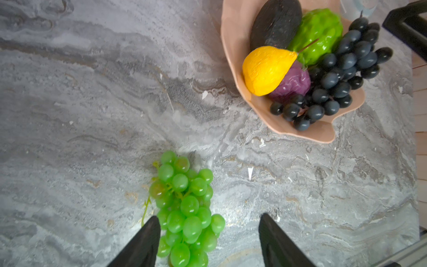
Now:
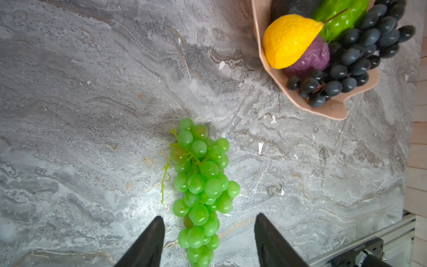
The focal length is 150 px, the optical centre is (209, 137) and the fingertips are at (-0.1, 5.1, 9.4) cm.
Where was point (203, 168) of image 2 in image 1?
[182, 204]
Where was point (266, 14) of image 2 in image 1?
[245, 44]
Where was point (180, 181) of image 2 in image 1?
[161, 217]
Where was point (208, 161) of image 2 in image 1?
[189, 196]
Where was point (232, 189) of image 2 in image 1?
[216, 223]
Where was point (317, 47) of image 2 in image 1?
[295, 73]
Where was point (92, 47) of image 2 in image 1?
[75, 89]
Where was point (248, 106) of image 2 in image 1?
[234, 132]
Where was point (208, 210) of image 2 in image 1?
[189, 250]
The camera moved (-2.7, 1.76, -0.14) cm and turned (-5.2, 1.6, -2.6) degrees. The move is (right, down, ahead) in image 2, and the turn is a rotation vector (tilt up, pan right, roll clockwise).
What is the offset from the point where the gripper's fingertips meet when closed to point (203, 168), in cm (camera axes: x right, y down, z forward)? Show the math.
Same point in image 1: (182, 204)
Lens distortion: small
Without the rotation = (182, 204) rotated by (5.2, -1.6, 2.6) degrees = (176, 187)
Disparity in x = 176 − 203 = -27 px
Pixels from centre = 176 − 209 = -33 px
Depth = (focal length × move right − pixels from centre × move ahead) ÷ disparity = (150 × (-2.7) − (-33) × (-0.14)) ÷ (-27) = (-405 − 4.62) ÷ (-27) = -409.62 ÷ (-27) = 15.2 cm
Right of the camera = (x − centre x) × depth ÷ focal length = (203 − 209) × 15.2 ÷ 150 = -0.6 cm
Down from the camera = (y − centre y) × depth ÷ focal length = (168 − 137) × 15.2 ÷ 150 = 3.1 cm
Offset = (right, down, depth) − fingertips = (-0.6, 3.1, 15.2) − (-0.1, 5.1, 9.4) = (-0.5, -2.0, 5.8) cm
Between the fingers? no
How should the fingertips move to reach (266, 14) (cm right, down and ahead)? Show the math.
Same point in image 1: (245, 44)
Lens distortion: small
Without the rotation = (245, 44) rotated by (5.2, -1.6, 2.6) degrees = (247, 27)
Disparity in x = 247 − 266 = -19 px
Pixels from centre = 247 − 209 = 38 px
Depth = (focal length × move right − pixels from centre × move ahead) ÷ disparity = (150 × (-2.7) − 38 × (-0.14)) ÷ (-19) = (-405 − (-5.32)) ÷ (-19) = -399.68 ÷ (-19) = 21.0 cm
Right of the camera ≈ 8.0 cm
Down from the camera ≈ -16.1 cm
Offset = (right, down, depth) − fingertips = (8.0, -16.1, 21.0) − (-0.1, 5.1, 9.4) = (8.1, -21.2, 11.6) cm
Between the fingers? no
